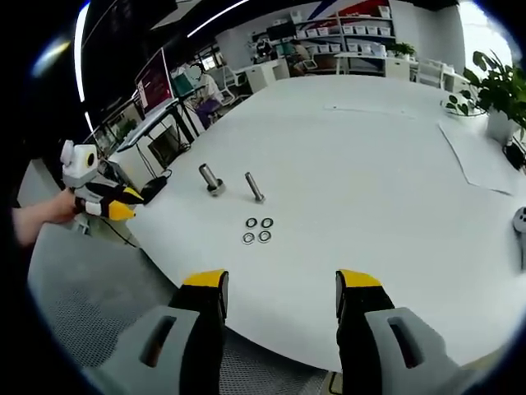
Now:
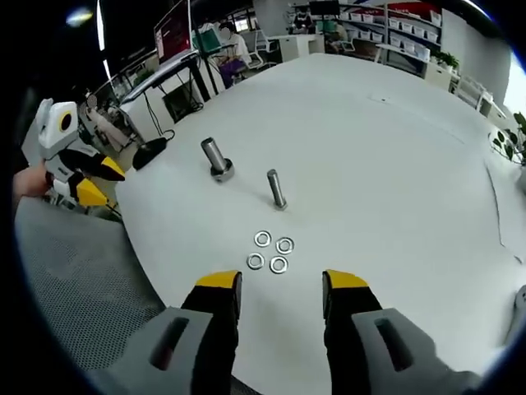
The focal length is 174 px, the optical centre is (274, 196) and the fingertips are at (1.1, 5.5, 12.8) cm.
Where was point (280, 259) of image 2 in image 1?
[266, 233]
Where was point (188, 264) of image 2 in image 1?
[200, 256]
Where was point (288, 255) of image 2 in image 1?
[271, 229]
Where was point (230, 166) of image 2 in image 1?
[221, 183]
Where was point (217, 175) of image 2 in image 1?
[212, 191]
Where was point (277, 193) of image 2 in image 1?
[255, 191]
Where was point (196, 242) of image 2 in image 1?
[203, 239]
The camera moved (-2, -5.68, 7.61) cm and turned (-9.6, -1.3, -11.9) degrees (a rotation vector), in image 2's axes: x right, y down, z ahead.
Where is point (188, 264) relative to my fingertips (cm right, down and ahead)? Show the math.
Match in image 1: (200, 256)
Lens distortion: too large to triangulate
Depth ~ 18.1 cm
Right of the camera ~ -10.5 cm
Down from the camera ~ 8.3 cm
Offset = (right, down, depth) - fingertips = (-10.5, 8.3, 18.1) - (1.1, 5.5, 12.8) = (-11.6, 2.8, 5.3) cm
Between the fingers? no
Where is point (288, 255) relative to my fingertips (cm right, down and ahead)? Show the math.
Match in image 1: (271, 229)
Lens distortion: small
Corrected for the turn = (271, 229) rotated by (9.6, 1.3, 11.9) degrees = (271, 199)
Shift in y = 199 - 255 = -56 px
Pixels from centre = 199 - 196 = 3 px
Depth = (focal length * move down - pixels from centre * move ahead) / shift = (174 * (-5.68) - 3 * 7.61) / (-56) = (-988.32 - 22.83) / (-56) = -1011.15 / (-56) = 18.1 cm
Right of the camera ~ 1.5 cm
Down from the camera ~ 6.4 cm
Offset = (right, down, depth) - fingertips = (1.5, 6.4, 18.1) - (1.1, 5.5, 12.8) = (0.4, 0.9, 5.3) cm
Between the fingers? no
